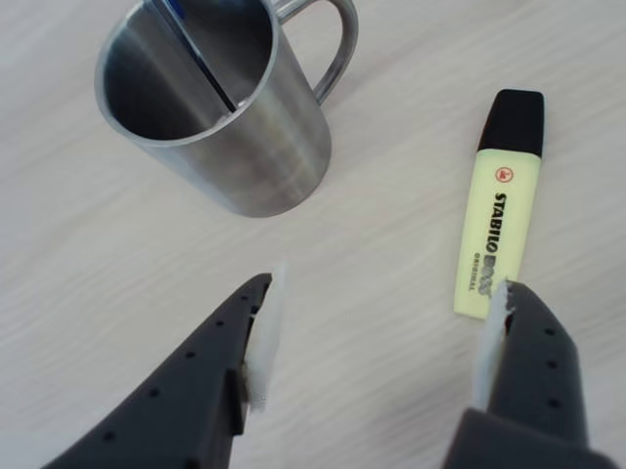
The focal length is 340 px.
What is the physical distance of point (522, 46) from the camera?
9.36 inches

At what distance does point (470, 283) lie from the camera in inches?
8.11

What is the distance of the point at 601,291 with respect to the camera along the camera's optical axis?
0.200 meters

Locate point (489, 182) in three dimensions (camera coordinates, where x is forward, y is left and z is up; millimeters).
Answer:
(211, -126, 46)

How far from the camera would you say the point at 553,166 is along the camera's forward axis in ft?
0.719

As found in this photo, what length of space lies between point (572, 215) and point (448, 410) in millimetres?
144

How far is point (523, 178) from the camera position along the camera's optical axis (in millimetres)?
206

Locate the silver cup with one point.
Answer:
[256,156]

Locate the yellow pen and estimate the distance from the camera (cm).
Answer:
(497, 233), 20.7 cm

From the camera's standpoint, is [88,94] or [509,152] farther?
[88,94]

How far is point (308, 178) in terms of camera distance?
0.775 ft

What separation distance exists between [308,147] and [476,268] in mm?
128

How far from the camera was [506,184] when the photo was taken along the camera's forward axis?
0.208 m

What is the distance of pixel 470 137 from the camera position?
9.22 inches

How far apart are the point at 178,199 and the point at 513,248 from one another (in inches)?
9.35

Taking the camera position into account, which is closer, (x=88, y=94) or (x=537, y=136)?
(x=537, y=136)

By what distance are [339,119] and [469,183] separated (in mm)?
103

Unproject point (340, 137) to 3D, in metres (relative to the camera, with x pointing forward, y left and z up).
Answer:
(0.255, -0.041, 0.090)
